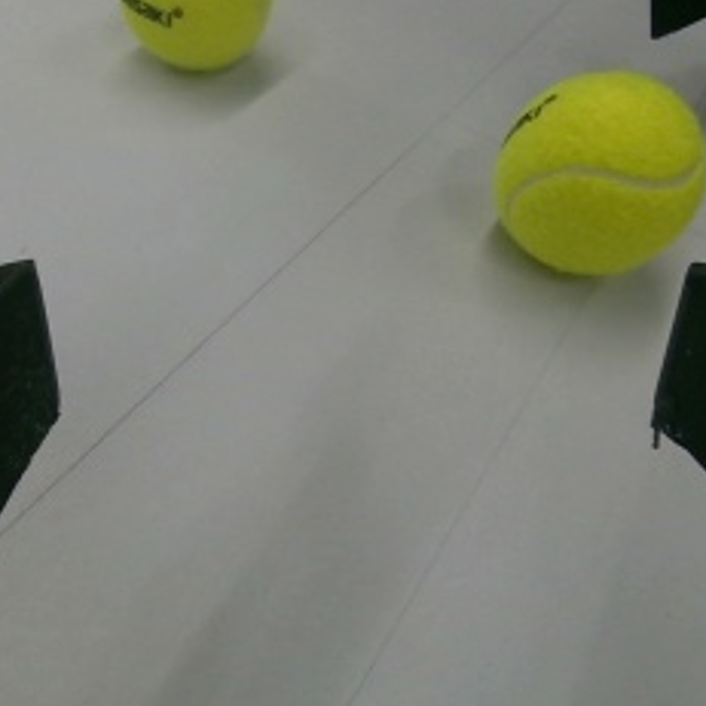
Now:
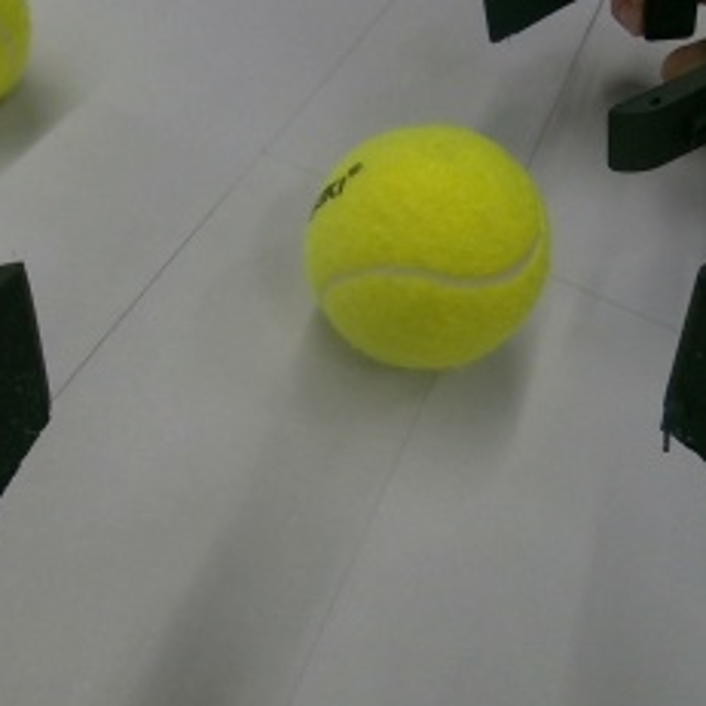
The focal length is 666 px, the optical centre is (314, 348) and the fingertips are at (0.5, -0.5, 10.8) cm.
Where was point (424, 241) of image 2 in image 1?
[609, 147]
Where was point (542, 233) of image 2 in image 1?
[703, 158]
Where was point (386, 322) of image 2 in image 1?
[568, 216]
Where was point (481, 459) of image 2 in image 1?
[631, 353]
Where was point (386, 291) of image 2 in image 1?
[572, 189]
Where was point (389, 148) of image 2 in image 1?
[580, 82]
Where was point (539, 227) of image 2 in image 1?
[701, 152]
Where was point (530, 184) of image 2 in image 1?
[695, 121]
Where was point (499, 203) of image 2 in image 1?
[672, 124]
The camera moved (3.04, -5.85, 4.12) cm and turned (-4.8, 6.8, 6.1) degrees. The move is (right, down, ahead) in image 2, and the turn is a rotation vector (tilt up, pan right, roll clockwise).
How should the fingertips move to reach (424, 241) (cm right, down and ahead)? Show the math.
Same point in image 1: (609, 147)
Lens distortion: small
Without the rotation = (609, 147) rotated by (4.8, -6.8, -6.1) degrees = (501, 68)
Disparity in y = 68 - 241 = -173 px
Pixels from centre = 68 - 348 = -280 px
Depth = (focal length * move down - pixels from centre * move ahead) / disparity = (666 * (-5.85) - (-280) * 4.12) / (-173) = (-3896.1 - (-1153.6)) / (-173) = -2742.5 / (-173) = 15.9 cm
Right of the camera = (x - centre x) * depth / focal length = (424 - 314) * 15.9 / 666 = 2.6 cm
Down from the camera = (y - centre y) * depth / focal length = (241 - 348) * 15.9 / 666 = -2.6 cm
From the fingertips = (right, down, depth) - fingertips = (2.6, -2.6, 15.9) - (0.5, -0.5, 10.8) = (2.1, -2.1, 5.1) cm
Between the fingers? no
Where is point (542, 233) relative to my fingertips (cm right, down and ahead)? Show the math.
Same point in image 1: (703, 158)
Lens distortion: small
Without the rotation = (703, 158) rotated by (4.8, -6.8, -6.1) degrees = (589, 74)
Disparity in y = 74 - 233 = -159 px
Pixels from centre = 74 - 348 = -274 px
Depth = (focal length * move down - pixels from centre * move ahead) / disparity = (666 * (-5.85) - (-274) * 4.12) / (-159) = (-3896.1 - (-1128.88)) / (-159) = -2767.22 / (-159) = 17.4 cm
Right of the camera = (x - centre x) * depth / focal length = (542 - 314) * 17.4 / 666 = 6.0 cm
Down from the camera = (y - centre y) * depth / focal length = (233 - 348) * 17.4 / 666 = -3.0 cm
From the fingertips = (right, down, depth) - fingertips = (6.0, -3.0, 17.4) - (0.5, -0.5, 10.8) = (5.5, -2.5, 6.6) cm
Between the fingers? no
